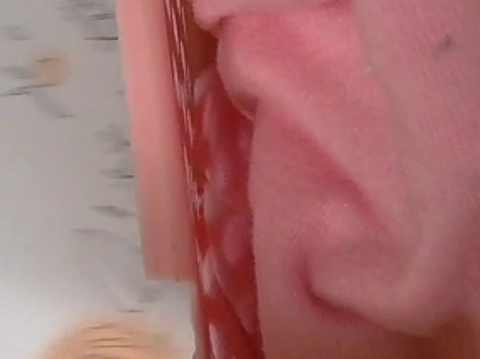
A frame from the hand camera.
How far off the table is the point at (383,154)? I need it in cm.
about 9.2 centimeters

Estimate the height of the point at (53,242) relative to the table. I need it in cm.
about 0.0 centimeters

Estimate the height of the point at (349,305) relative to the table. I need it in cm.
about 8.6 centimeters

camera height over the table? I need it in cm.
about 16.8 centimeters

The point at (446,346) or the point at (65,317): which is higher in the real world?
the point at (446,346)

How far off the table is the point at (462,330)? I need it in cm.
about 8.7 centimeters

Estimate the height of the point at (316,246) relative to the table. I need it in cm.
about 8.4 centimeters

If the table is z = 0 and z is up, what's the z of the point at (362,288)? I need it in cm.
about 8.8 centimeters

